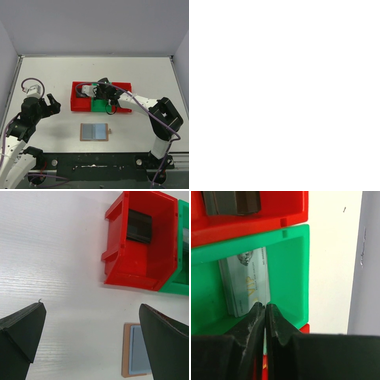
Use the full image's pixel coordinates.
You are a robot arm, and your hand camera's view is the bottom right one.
[request] Lateral shift needed to align the end effector with the silver-grey card near (246, 285)? Give it in m.
[reply] It's 0.025 m to the left.
[request] Is the thin pale card near (265, 270) less than 0.06 m away from the gripper tips or not? (yes/no)
[reply] No
[request] How far does the hand have to reach forward to get level with the silver-grey card near (246, 285)? Give it in m.
[reply] About 0.054 m along the axis.
